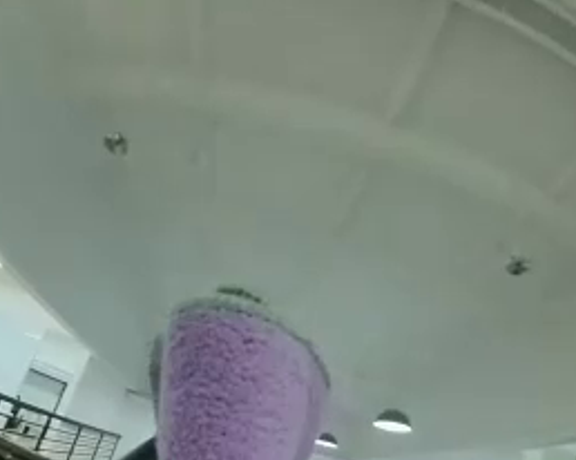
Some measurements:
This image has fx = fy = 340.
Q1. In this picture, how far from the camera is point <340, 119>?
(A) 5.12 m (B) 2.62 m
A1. B

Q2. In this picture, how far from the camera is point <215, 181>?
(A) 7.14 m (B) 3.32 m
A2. B

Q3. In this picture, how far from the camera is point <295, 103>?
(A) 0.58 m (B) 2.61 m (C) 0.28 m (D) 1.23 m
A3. B

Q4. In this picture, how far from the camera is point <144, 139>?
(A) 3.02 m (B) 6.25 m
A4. A

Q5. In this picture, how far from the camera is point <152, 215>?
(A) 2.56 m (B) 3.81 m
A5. B

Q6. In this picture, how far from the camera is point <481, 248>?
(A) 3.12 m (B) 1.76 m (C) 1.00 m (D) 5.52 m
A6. A

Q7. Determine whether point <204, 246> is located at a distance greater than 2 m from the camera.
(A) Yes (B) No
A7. A

